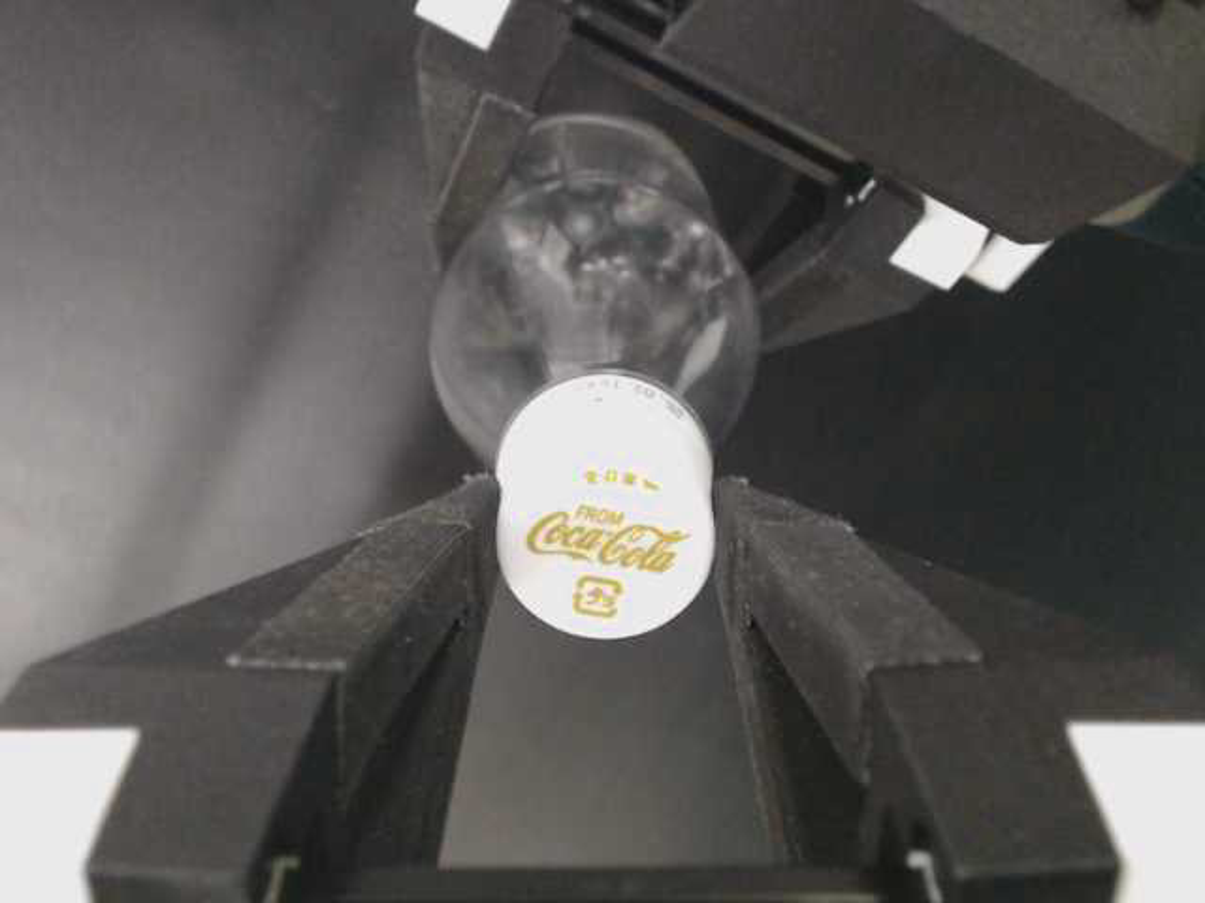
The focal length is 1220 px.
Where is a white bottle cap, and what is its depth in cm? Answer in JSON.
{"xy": [605, 459], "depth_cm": 16.7}
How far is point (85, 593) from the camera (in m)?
0.398
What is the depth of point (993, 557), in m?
0.398
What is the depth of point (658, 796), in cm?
43.4
